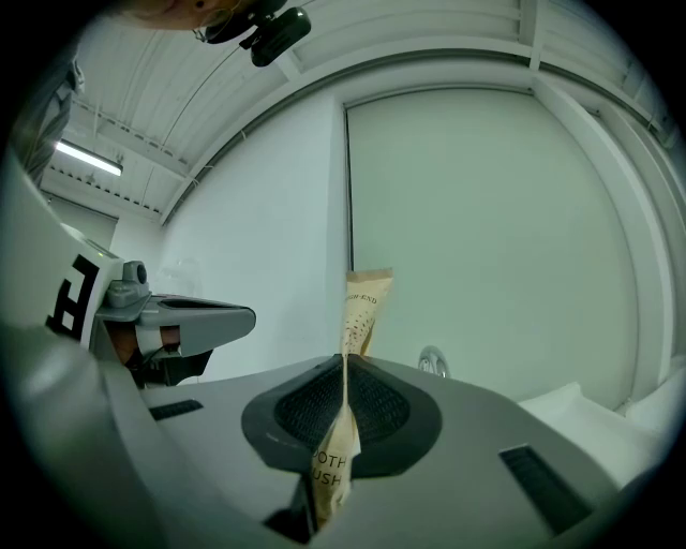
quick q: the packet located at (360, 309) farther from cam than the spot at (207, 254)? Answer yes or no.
no
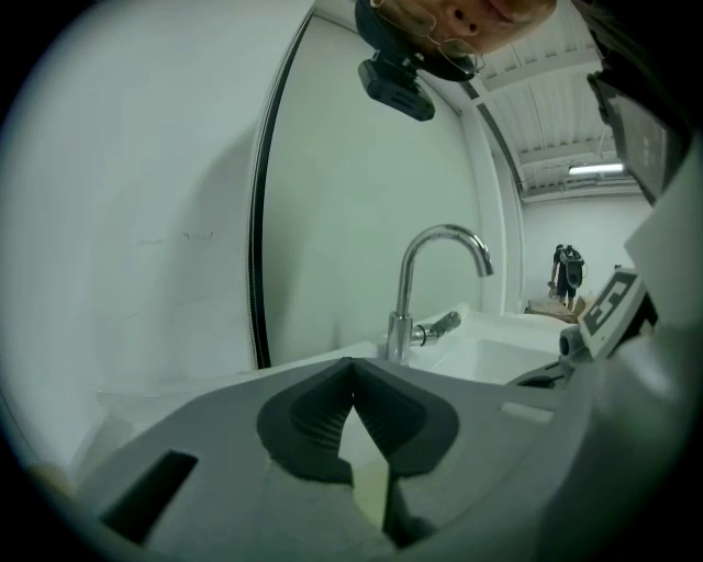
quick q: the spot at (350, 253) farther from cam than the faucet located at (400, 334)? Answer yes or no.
yes
